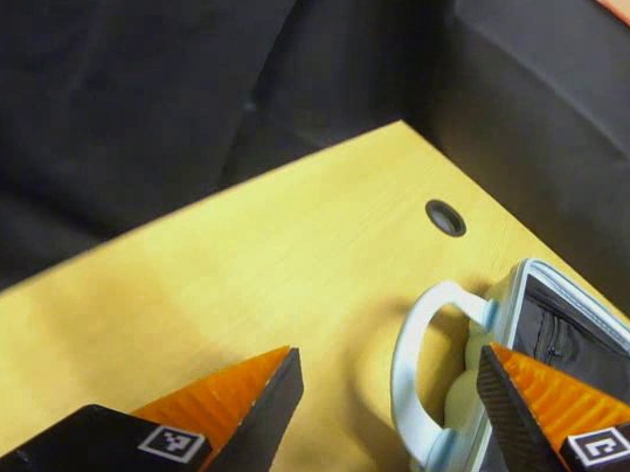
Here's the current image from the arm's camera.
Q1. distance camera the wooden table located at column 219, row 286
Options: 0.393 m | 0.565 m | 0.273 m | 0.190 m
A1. 0.190 m

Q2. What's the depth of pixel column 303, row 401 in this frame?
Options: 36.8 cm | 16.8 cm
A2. 16.8 cm

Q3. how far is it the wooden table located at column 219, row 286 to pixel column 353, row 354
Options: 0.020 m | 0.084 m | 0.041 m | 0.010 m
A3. 0.084 m

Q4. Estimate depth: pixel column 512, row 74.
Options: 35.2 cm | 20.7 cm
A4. 35.2 cm

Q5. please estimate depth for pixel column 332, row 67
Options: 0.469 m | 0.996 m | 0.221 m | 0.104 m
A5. 0.469 m

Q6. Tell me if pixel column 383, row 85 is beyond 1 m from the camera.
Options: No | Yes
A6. No

